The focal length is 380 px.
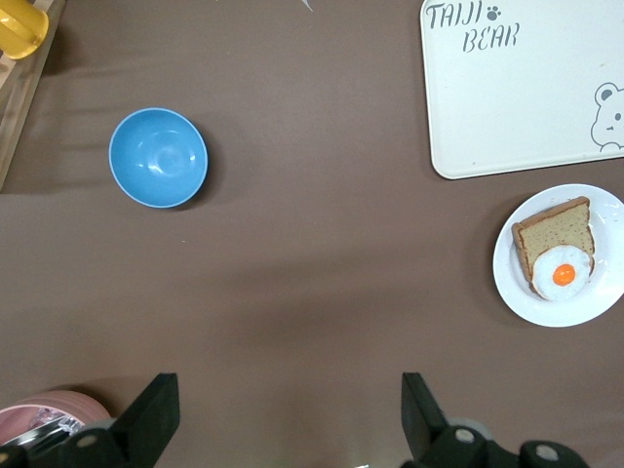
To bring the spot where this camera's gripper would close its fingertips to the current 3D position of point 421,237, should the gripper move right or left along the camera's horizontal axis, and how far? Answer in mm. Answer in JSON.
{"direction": "right", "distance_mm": 177}

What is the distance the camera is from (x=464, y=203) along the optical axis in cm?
58.2

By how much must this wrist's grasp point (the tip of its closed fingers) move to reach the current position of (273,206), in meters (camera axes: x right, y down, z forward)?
(-0.053, -0.111, 0.416)

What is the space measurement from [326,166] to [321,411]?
1.345ft

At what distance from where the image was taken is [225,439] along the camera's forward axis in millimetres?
649

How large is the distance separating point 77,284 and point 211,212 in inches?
9.76

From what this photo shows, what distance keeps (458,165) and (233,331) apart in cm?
44.0

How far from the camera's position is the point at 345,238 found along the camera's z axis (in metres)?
0.590

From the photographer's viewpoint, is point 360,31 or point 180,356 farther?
point 180,356

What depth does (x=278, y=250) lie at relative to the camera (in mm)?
592

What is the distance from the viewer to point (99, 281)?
59.8cm

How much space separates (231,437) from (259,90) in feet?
1.876

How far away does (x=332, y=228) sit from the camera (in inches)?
23.10

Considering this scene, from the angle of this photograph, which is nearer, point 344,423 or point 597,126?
point 597,126

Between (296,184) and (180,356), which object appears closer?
(296,184)

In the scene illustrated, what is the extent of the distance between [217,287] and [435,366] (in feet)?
1.251

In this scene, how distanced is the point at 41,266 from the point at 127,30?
38.4 centimetres

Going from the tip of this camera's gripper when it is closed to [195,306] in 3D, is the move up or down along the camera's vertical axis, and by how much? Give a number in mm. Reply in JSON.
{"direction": "down", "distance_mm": 48}

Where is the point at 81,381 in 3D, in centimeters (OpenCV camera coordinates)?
(-39.2, 24.1, 62.8)

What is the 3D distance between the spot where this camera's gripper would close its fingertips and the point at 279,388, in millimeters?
508

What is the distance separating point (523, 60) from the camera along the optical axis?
0.544 meters

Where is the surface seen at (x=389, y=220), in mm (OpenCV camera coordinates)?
(115, -27, 585)

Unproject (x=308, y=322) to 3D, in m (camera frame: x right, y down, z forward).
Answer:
(-0.010, 0.136, 0.613)

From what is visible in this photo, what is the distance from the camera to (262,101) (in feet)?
1.815

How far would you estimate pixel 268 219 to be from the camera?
583mm
